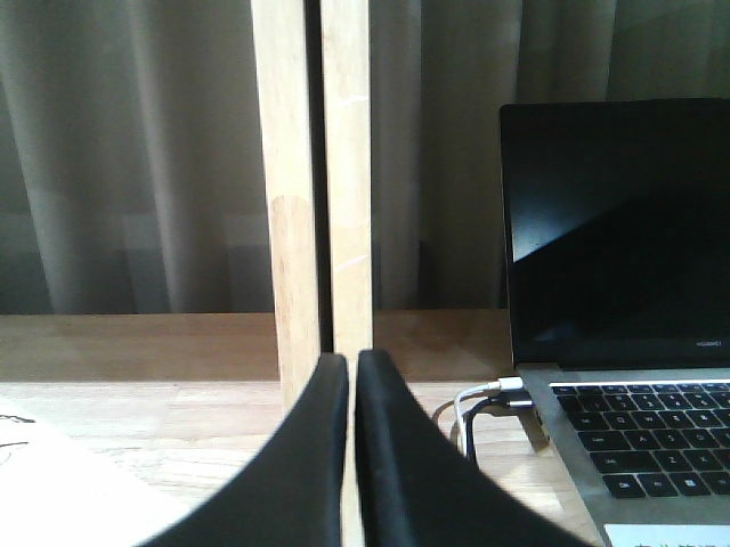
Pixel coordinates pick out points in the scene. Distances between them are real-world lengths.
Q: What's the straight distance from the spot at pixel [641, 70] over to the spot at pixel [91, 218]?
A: 59.1 cm.
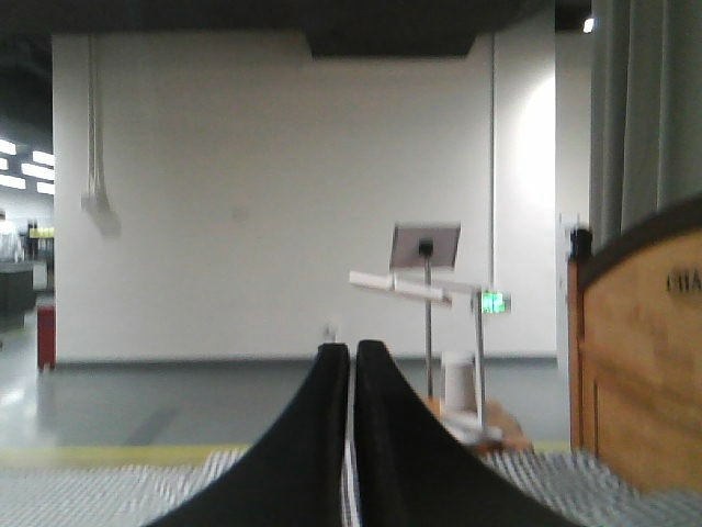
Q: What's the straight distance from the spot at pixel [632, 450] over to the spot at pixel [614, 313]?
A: 30.9 cm.
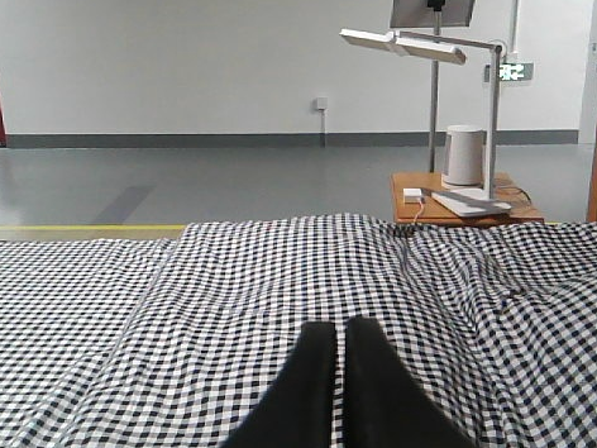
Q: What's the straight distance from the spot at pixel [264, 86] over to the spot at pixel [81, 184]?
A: 141.9 cm.
